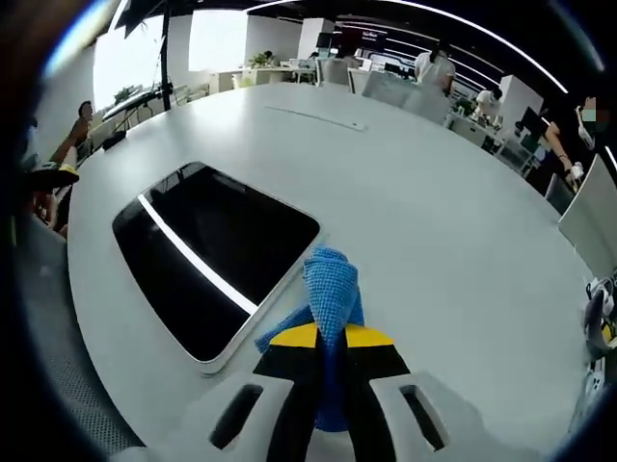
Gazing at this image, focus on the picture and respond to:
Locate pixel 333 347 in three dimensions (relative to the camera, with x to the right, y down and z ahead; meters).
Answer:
(0.006, 0.054, 0.086)

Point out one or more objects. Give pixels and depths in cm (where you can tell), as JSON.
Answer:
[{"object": "blue cleaning cloth", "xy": [331, 289], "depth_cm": 10.4}, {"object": "mirror", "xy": [207, 255]}]

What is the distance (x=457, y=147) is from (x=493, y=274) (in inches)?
21.81

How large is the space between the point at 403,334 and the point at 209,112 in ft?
2.201

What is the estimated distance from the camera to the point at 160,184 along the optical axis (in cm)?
20.7

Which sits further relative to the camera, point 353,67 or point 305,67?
point 305,67

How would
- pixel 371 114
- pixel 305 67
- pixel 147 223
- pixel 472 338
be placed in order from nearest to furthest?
pixel 472 338 < pixel 147 223 < pixel 371 114 < pixel 305 67

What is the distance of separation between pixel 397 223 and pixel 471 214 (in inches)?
6.49

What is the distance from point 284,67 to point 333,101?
3.792 metres

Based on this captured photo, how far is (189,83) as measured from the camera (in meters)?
2.921

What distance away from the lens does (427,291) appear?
158 mm

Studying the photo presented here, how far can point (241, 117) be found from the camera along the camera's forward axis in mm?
408

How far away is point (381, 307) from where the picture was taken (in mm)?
144

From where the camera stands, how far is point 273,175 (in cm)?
24.3

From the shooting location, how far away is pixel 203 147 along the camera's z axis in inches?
11.31

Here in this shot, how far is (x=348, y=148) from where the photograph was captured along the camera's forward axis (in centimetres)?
32.8

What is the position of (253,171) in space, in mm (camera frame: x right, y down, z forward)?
(-88, -81, 245)

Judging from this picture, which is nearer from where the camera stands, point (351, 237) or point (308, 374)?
point (308, 374)
